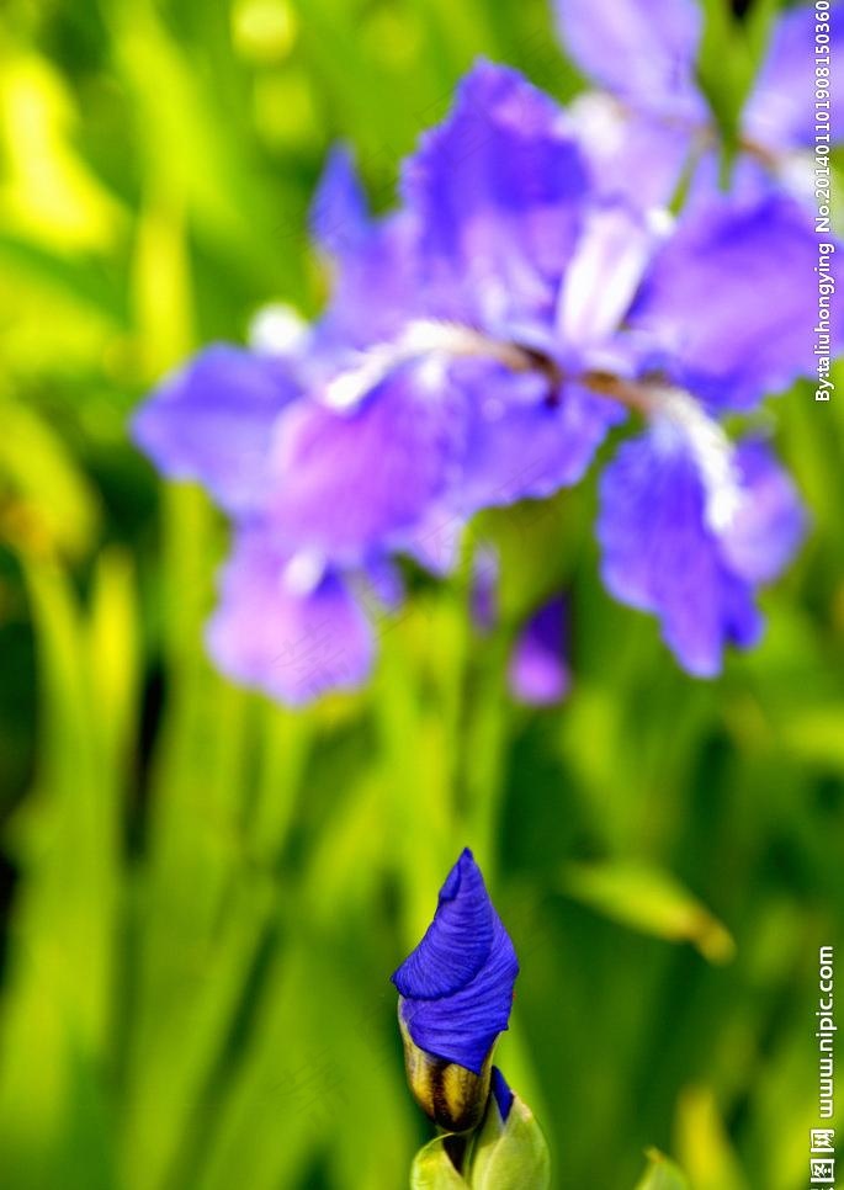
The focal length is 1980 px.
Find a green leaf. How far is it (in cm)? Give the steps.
Position in the image: (649, 904)
Opposite edges: (568, 867), (734, 944)
Size in the image = sqrt((734 - 568)^2 + (944 - 867)^2) = 183 px
Physical size ≈ 3.1 cm
Depth = focal length * physical size / size in the image = 1980 * 3.1 / 183 = 33.5 cm
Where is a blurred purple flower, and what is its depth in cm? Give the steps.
Position in the image: (489, 380)
Opposite edges: (233, 518), (800, 212)
Size in the image = sqrt((800 - 233)^2 + (518 - 212)^2) = 644 px
Physical size ≈ 10.1 cm
Depth = focal length * physical size / size in the image = 1980 * 10.1 / 644 = 31.1 cm
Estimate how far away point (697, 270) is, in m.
0.309
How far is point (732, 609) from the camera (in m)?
0.309
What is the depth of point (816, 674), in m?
0.385
